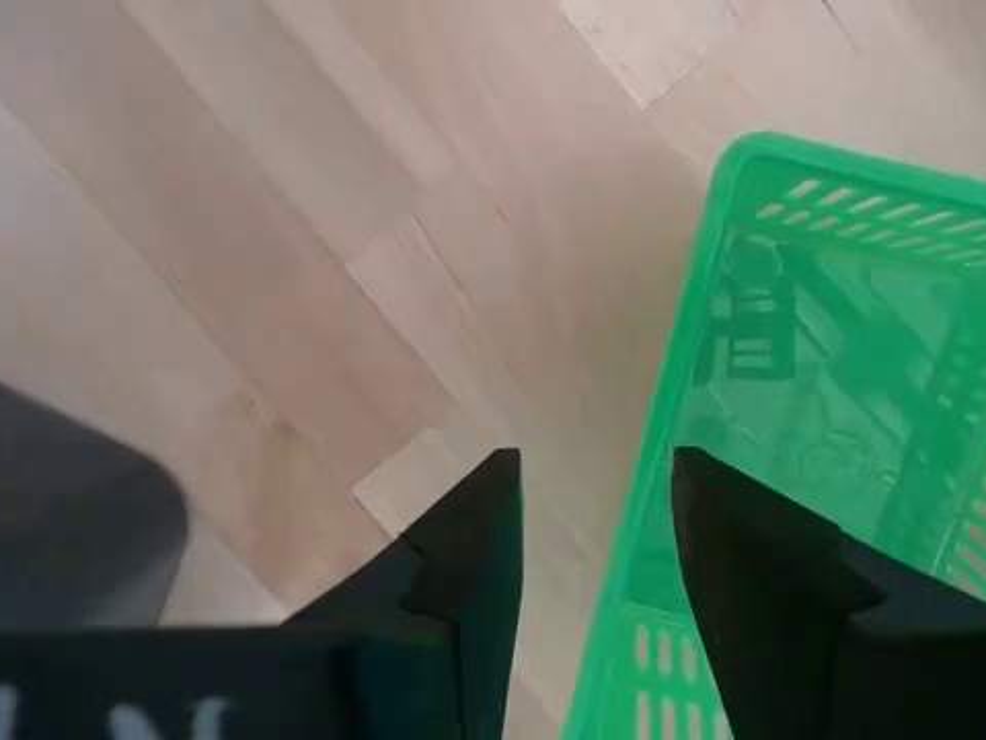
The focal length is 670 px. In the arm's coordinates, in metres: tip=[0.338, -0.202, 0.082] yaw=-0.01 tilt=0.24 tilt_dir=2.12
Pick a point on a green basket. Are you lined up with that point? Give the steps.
Green basket: at (933, 358)
Going straight down, the gripper lands at: (618, 388)
Offset right in the picture ≈ 0.087 m
Offset up in the picture ≈ 0.010 m
Picture right, in the arm's axes = (cos(yaw), sin(yaw)) = (cos(-0.01), sin(-0.01)) = (1.000, -0.010)
Picture up, in the arm's axes = (-sin(yaw), cos(yaw)) = (0.010, 1.000)
Move = offset right * picture right + offset up * picture up = 0.087 * (1.000, -0.010) + 0.010 * (0.010, 1.000) = (0.087, 0.009) m
New position = tip + move = (0.338, -0.202) + (0.087, 0.009) = (0.425, -0.193) m
Distance to move = sqrt(0.087^2 + 0.009^2) = 0.087 m
Lined up (within 0.02 m)? 0.087 >= 0.02, so no
